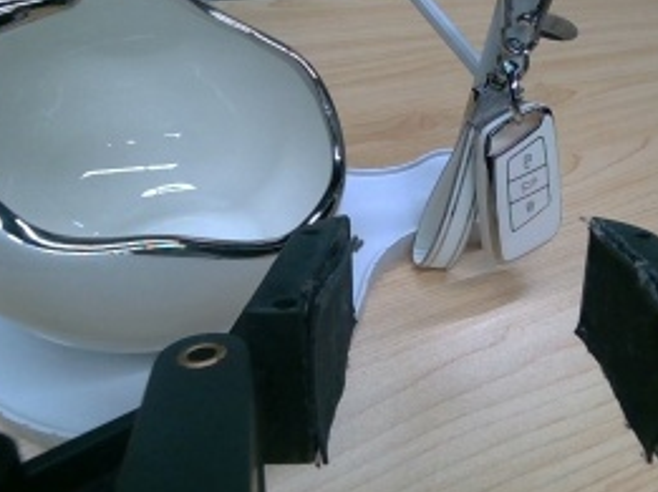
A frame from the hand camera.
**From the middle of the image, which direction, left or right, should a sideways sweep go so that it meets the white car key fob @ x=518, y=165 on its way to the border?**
right

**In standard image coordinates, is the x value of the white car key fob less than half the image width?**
no

